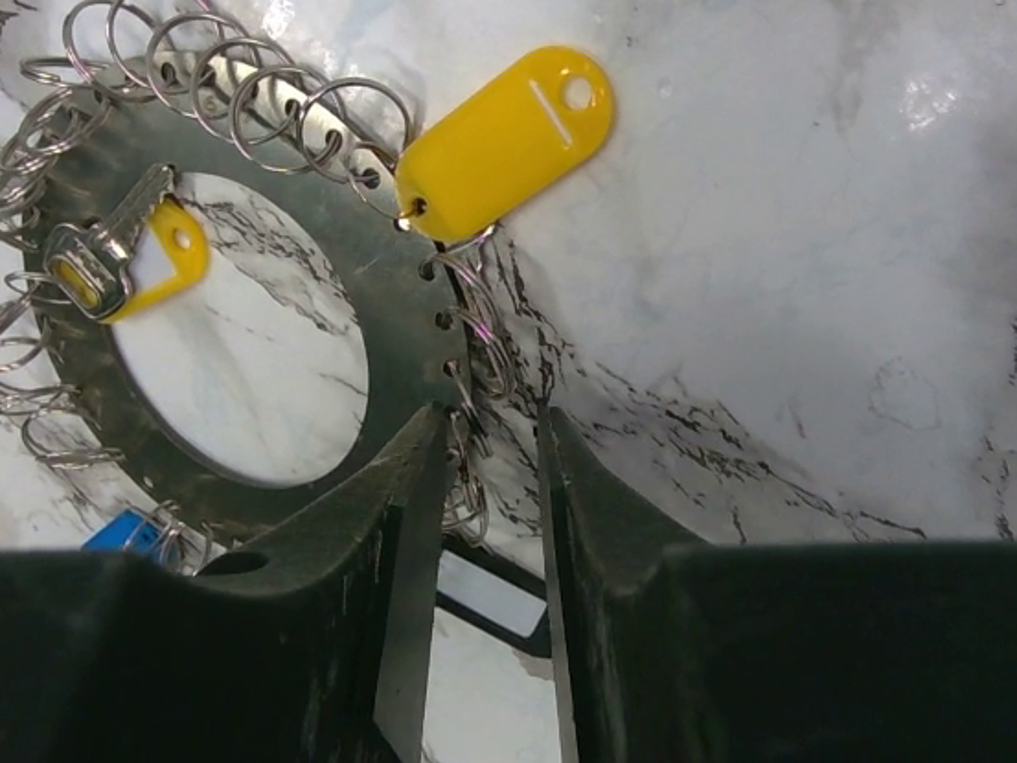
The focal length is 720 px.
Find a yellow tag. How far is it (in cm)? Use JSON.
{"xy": [537, 120], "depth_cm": 13.6}
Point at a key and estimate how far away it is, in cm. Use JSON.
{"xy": [87, 258], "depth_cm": 18.9}
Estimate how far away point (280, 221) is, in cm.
17.0
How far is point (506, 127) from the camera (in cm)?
13.8
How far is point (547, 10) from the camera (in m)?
0.13
